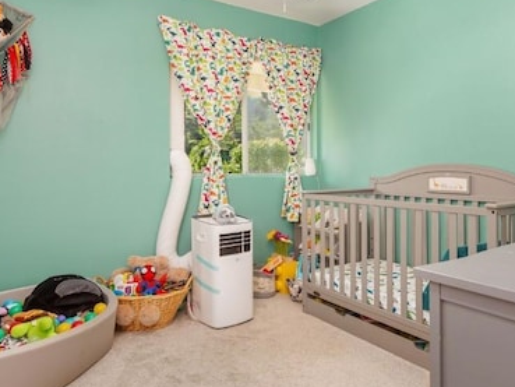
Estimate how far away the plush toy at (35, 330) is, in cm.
185.3
